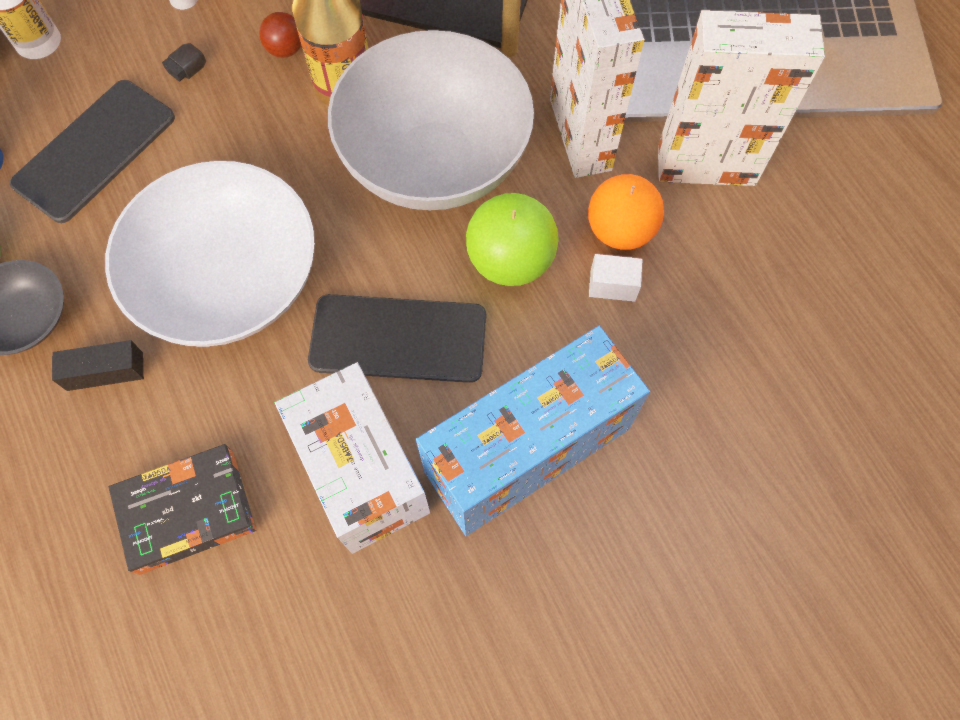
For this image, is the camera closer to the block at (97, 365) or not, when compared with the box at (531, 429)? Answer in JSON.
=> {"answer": false}
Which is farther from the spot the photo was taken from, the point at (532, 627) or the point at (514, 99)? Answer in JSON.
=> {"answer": "point at (514, 99)"}
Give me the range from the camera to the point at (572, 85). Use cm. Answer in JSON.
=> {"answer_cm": 75.3}
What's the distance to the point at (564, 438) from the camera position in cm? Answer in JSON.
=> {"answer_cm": 62.1}
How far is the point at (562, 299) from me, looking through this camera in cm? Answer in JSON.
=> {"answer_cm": 77.2}
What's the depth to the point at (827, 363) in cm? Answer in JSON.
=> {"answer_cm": 75.0}
